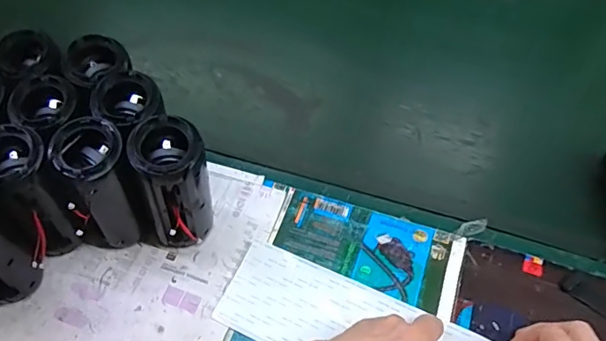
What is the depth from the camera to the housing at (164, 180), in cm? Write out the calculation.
Opposite edges: (157, 116), (189, 246)
Real span across the line of sight: about 12.6 cm
Span in the image = sqrt((189 - 157)^2 + (246 - 116)^2) = 134 px
Focal length: about 490 px
Depth = focal length * real span / span in the image = 490 * 12.6 / 134 = 46.1 cm
